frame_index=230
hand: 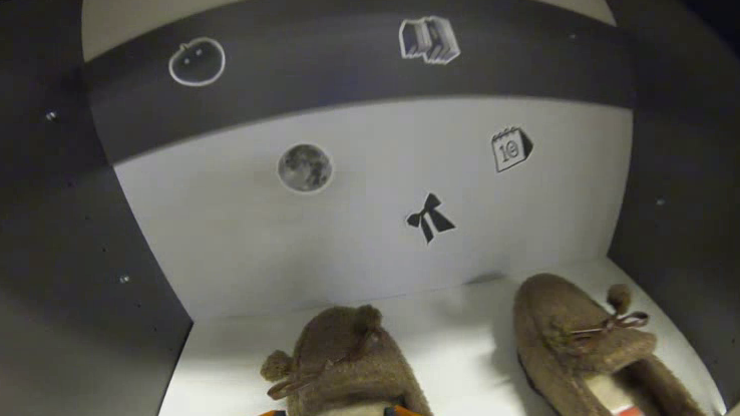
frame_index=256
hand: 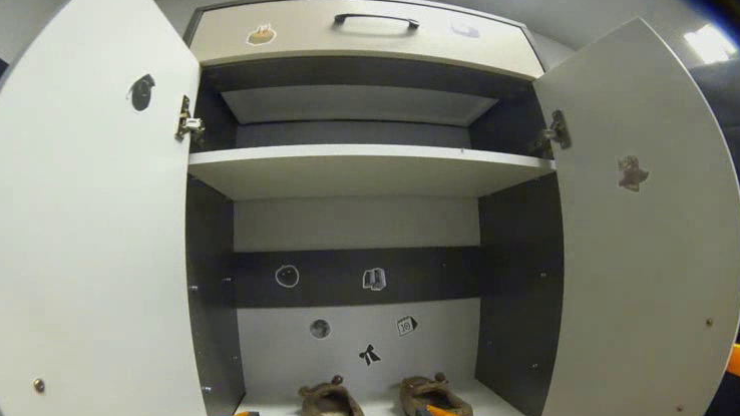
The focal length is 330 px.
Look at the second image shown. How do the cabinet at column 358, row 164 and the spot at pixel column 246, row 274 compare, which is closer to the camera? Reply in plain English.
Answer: That would be the cabinet at column 358, row 164.
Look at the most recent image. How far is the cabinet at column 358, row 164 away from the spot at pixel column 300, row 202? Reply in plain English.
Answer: They're about 22.1 cm apart.
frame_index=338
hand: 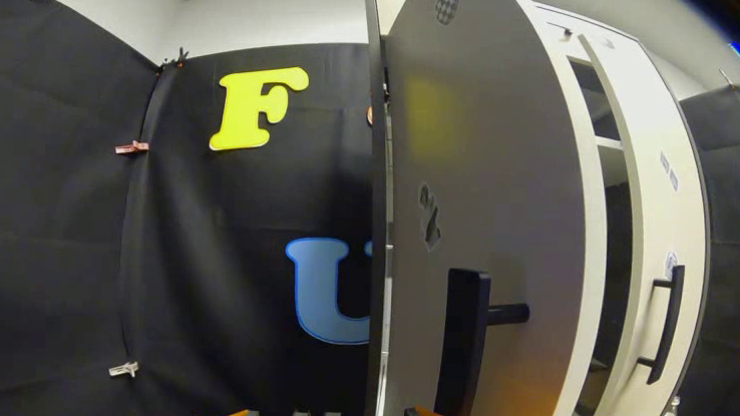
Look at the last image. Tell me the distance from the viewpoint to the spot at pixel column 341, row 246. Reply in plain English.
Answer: The spot at pixel column 341, row 246 sits about 85.3 cm away.
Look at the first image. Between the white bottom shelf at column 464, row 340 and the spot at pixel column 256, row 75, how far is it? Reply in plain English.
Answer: It's about 28.3 cm.
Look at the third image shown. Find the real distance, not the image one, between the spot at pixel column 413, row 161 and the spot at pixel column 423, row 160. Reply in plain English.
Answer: About 2.6 cm.
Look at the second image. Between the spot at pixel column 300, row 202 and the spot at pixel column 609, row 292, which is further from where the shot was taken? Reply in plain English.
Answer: I'd go with the spot at pixel column 300, row 202.
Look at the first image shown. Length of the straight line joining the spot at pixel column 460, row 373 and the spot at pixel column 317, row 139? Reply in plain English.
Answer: The distance is about 22.5 cm.
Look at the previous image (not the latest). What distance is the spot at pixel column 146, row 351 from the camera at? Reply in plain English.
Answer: Maybe 19.0 cm.
